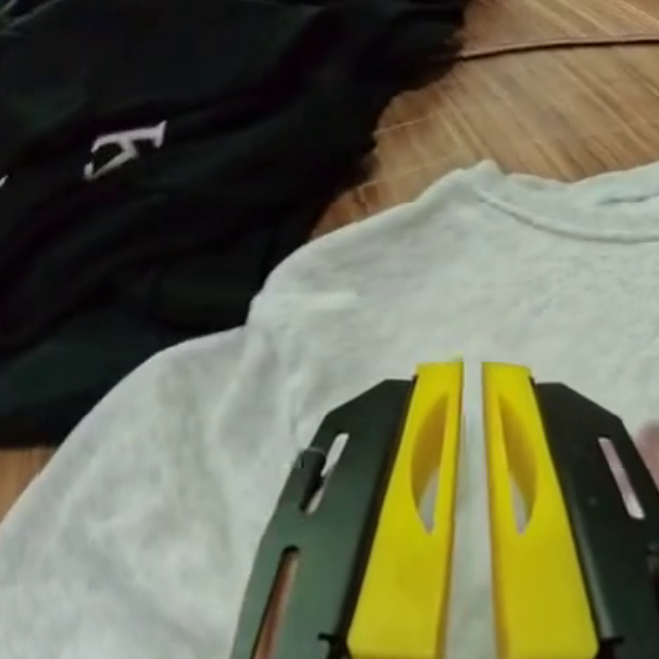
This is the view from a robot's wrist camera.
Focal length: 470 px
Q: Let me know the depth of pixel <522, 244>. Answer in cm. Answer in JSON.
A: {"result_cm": 35.5}
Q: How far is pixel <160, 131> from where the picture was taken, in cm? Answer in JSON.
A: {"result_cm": 42.5}
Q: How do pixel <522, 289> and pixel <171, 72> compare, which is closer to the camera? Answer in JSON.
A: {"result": "pixel <522, 289>"}
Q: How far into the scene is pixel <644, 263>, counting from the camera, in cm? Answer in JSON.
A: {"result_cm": 31.9}
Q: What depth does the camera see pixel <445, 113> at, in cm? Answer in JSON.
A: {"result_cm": 50.7}
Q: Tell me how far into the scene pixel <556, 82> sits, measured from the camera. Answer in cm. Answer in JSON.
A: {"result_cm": 50.5}
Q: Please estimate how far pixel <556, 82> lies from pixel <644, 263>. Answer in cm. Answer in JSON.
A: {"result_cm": 32.2}
